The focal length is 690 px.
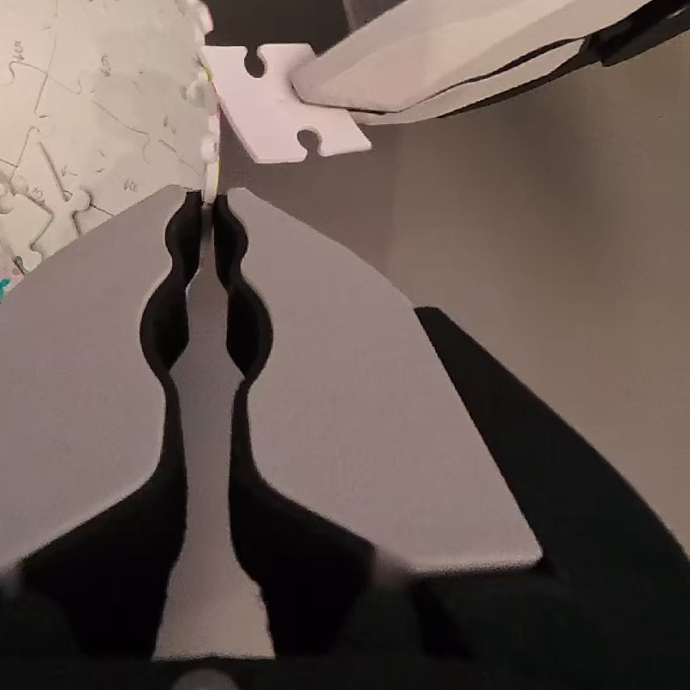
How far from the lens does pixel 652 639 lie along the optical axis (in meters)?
0.069

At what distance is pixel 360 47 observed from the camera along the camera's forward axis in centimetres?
13.5

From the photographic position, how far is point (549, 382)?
0.806 ft

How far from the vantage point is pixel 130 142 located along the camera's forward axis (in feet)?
0.491

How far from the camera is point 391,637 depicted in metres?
0.065

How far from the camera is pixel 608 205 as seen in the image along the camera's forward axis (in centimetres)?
28.0

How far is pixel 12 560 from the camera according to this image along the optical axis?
0.064 metres

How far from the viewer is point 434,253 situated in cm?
24.3

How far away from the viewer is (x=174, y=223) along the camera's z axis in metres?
0.110
